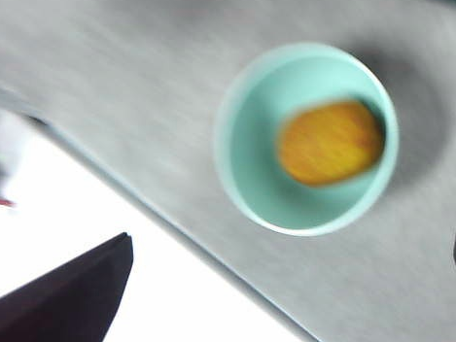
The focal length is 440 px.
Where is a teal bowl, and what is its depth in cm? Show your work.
Pixel: (293, 78)
Endpoints: (238, 207), (371, 73)
Span in pixels = sqrt((371 - 238)^2 + (207 - 73)^2) = 189 px
Actual span ≈ 12.1 cm
Depth = focal length * actual span / span in pixels = 440 * 12.1 / 189 = 28.2 cm
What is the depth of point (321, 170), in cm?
28.3
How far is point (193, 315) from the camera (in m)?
0.36
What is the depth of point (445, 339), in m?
0.27
